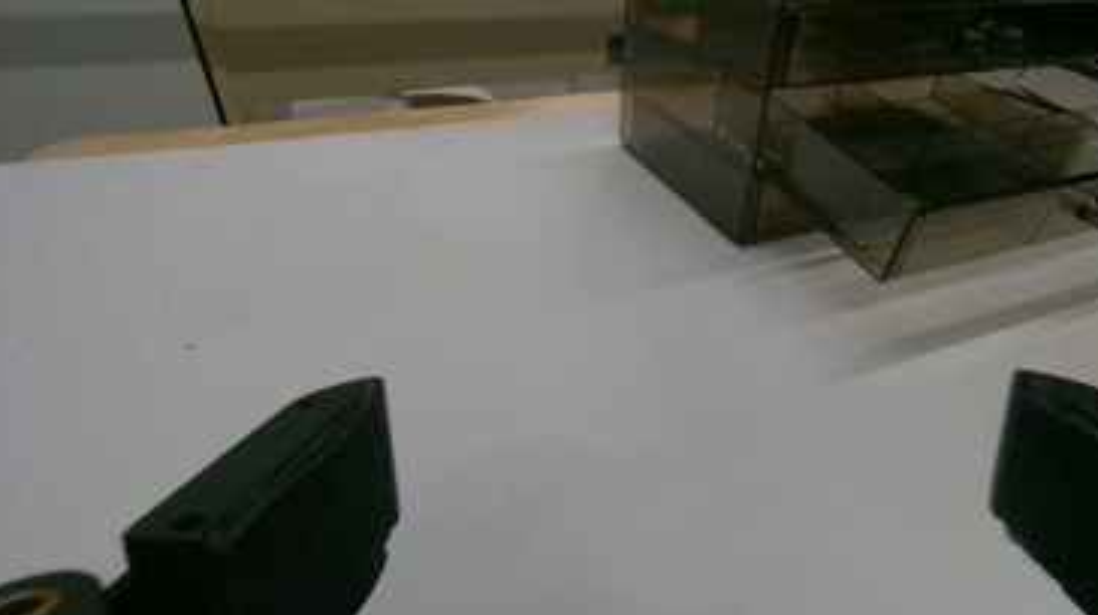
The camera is 14.8 cm above the table.
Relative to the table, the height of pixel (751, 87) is 6.9 cm.
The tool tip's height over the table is 7.2 cm.
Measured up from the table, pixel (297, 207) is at 0.0 cm.
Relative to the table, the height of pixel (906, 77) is 7.1 cm.
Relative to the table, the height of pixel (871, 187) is 5.4 cm.
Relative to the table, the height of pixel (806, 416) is 0.0 cm.
